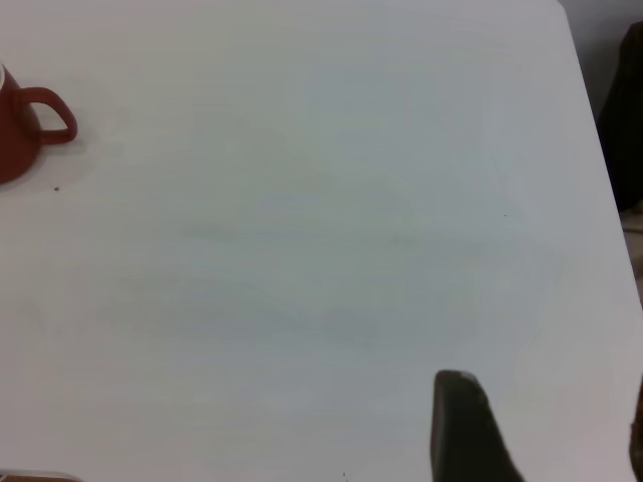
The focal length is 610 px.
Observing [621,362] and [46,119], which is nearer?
[621,362]

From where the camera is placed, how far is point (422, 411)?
461 mm

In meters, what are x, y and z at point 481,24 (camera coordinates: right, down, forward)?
(0.182, -0.244, 0.678)

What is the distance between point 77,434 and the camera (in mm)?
441

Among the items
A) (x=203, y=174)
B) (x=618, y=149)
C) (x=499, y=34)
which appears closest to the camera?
(x=203, y=174)

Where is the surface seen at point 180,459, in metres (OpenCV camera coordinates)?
(-0.096, 0.151, 0.435)

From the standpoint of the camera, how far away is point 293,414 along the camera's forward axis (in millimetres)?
454

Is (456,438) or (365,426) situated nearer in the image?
(456,438)

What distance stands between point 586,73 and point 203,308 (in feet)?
2.162

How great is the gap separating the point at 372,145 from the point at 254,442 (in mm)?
295

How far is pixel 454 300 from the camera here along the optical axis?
50.7 cm

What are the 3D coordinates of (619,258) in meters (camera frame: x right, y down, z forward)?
(0.263, 0.011, 0.536)

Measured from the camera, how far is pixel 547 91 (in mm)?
631

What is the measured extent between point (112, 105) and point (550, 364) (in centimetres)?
45.6

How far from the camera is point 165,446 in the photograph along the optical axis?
439 millimetres

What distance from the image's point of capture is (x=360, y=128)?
596mm

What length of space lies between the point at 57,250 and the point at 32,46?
244 millimetres

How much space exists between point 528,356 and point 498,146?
0.213m

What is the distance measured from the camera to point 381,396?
465 millimetres

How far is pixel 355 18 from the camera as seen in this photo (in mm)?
674

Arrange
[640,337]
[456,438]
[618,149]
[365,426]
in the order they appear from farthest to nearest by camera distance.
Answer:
[618,149] > [640,337] > [365,426] > [456,438]

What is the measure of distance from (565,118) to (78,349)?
497mm

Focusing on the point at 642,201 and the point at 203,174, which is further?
the point at 642,201
